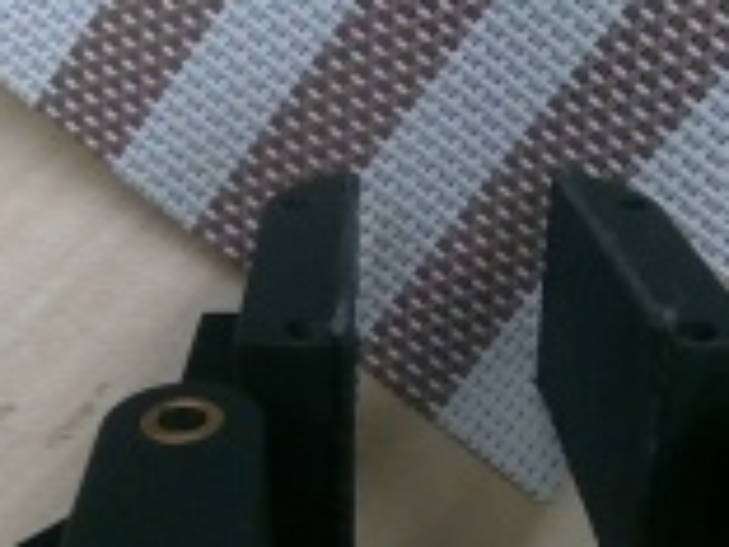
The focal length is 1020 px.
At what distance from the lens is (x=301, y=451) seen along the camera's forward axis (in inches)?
2.91

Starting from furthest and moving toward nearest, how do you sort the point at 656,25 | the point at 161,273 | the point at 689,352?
the point at 161,273 > the point at 656,25 > the point at 689,352

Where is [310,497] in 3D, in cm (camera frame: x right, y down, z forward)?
(-0.4, 1.6, 7.5)

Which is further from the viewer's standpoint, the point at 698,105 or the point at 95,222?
the point at 95,222

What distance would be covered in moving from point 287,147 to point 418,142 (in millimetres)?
13

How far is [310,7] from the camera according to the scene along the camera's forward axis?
0.327 ft

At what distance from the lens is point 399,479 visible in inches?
4.28

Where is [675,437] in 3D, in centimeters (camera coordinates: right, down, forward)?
(2.2, 1.1, 7.3)

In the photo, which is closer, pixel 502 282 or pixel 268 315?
pixel 268 315

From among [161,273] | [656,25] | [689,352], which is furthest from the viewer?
[161,273]

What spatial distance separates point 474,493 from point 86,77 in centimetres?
6.0

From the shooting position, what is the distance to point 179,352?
0.373 feet

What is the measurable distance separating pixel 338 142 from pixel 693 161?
0.034 m

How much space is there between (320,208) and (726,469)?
0.039 m

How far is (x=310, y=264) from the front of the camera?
8.0cm

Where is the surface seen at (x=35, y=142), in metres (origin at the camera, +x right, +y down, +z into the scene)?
(-0.039, -0.015, 0.118)

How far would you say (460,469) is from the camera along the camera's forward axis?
104 millimetres

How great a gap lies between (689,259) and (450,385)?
0.026m

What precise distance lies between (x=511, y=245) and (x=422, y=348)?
13mm

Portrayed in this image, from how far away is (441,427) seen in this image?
0.313 feet

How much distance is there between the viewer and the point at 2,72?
11.1cm

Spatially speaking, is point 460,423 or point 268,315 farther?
point 460,423

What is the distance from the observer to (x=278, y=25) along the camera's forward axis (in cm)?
10.1
